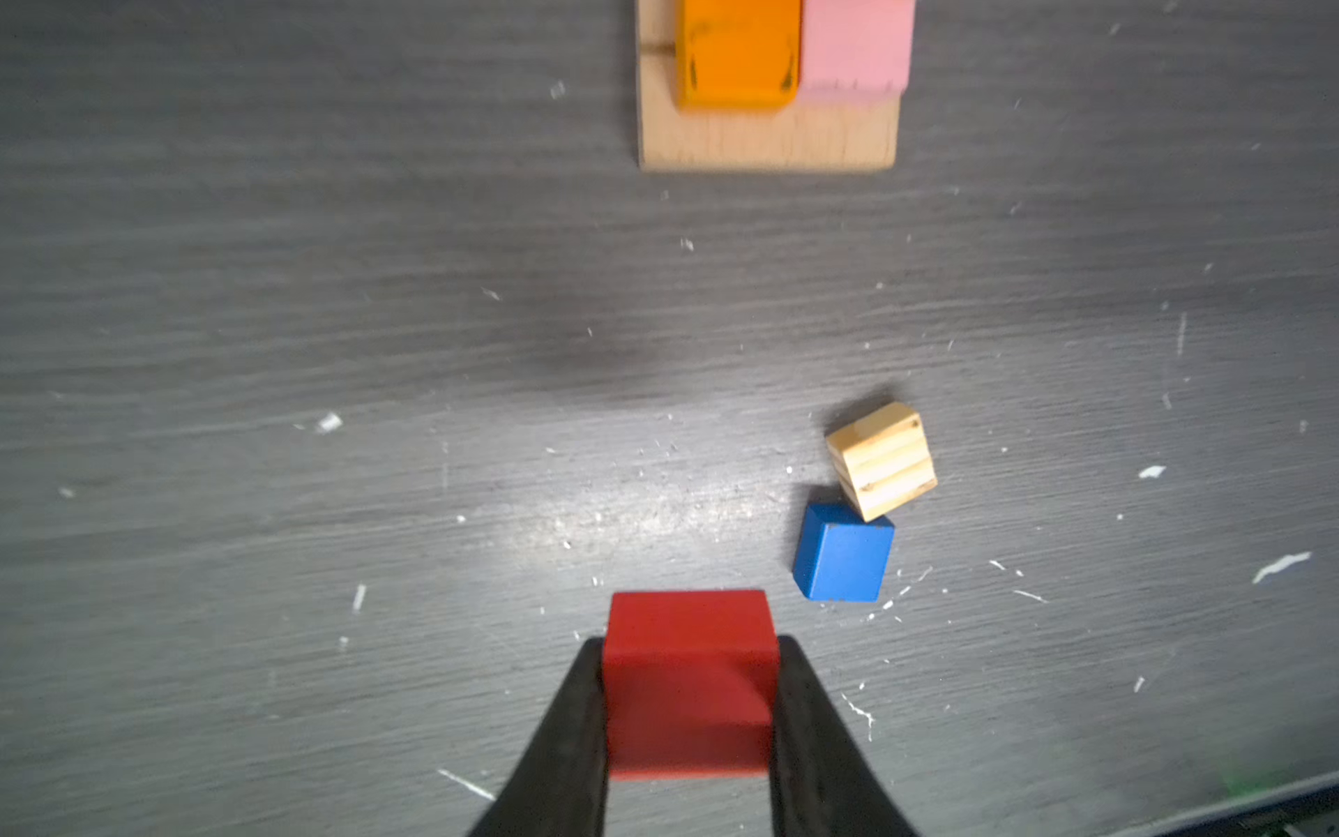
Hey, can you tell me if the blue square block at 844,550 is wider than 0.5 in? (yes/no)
Yes

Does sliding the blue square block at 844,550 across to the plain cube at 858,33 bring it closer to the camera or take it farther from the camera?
Closer

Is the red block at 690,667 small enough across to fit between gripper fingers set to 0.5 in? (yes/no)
No

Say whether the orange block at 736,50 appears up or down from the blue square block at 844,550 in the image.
Up

